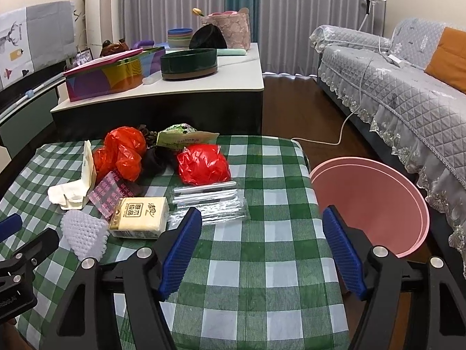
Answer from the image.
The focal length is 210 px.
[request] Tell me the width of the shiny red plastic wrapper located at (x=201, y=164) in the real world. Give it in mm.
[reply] 73 mm.
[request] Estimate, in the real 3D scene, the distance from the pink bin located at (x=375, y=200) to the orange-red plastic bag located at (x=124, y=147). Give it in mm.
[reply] 510 mm.
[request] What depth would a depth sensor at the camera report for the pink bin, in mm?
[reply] 439 mm.
